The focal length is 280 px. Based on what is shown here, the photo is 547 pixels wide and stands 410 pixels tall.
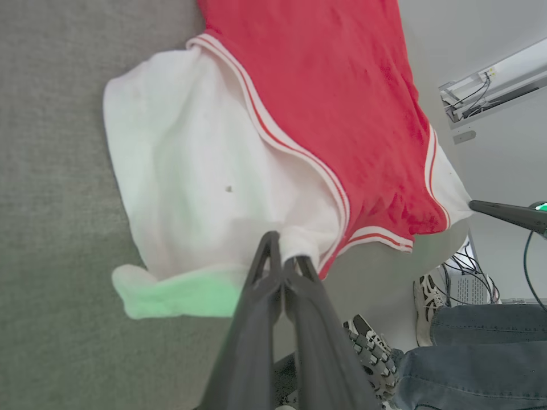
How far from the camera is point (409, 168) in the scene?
0.303 m

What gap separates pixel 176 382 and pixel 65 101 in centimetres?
14.5

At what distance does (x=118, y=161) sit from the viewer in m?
0.129

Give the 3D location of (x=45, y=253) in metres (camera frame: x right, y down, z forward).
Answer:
(-0.093, 0.020, 0.115)

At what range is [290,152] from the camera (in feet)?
0.530

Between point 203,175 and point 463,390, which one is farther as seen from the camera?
point 463,390

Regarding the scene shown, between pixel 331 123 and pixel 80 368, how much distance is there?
216mm

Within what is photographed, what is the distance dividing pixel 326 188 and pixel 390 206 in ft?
0.430

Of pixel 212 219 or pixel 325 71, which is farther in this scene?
pixel 325 71

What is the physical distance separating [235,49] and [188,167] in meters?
0.086

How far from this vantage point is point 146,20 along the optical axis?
145 mm

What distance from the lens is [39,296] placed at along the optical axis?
11.3 centimetres

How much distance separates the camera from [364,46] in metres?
0.280

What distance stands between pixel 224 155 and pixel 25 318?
0.348ft

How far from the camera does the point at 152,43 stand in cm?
14.6

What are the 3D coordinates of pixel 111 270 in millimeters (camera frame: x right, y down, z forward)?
(-73, 30, 129)

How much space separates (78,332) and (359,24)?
333mm

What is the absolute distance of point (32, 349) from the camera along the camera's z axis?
0.365 ft

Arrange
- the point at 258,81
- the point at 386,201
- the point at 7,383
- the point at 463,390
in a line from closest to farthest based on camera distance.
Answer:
the point at 7,383
the point at 258,81
the point at 386,201
the point at 463,390

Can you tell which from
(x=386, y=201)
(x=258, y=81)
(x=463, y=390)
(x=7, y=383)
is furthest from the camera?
(x=463, y=390)

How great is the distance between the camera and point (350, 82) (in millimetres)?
253

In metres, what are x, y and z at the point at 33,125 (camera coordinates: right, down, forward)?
(-0.099, -0.033, 0.114)

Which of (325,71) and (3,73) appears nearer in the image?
(3,73)
